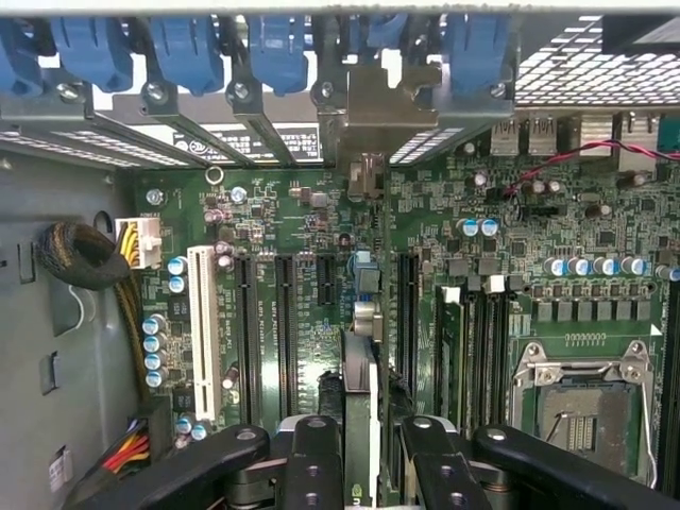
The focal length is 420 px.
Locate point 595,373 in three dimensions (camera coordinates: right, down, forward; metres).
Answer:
(0.136, 0.060, 0.219)

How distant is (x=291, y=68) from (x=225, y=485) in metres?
0.090

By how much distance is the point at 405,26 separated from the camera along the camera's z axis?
90 millimetres

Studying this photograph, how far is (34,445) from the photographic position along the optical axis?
148 millimetres

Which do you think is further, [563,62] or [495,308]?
[495,308]

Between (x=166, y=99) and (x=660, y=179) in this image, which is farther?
(x=660, y=179)

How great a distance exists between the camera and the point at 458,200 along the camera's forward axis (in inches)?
8.27

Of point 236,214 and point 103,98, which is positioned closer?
point 103,98

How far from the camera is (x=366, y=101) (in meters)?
0.100

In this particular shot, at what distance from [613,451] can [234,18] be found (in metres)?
0.269

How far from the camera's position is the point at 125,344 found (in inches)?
8.22

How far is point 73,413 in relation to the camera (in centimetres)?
17.0

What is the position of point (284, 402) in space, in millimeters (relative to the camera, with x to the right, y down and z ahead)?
(-29, 74, 218)

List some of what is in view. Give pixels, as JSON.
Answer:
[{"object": "graphics card", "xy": [358, 368]}]

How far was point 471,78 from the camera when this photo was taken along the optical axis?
0.091m

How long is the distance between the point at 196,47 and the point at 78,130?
0.159ft

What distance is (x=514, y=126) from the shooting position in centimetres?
19.1

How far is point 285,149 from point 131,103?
6.7 centimetres
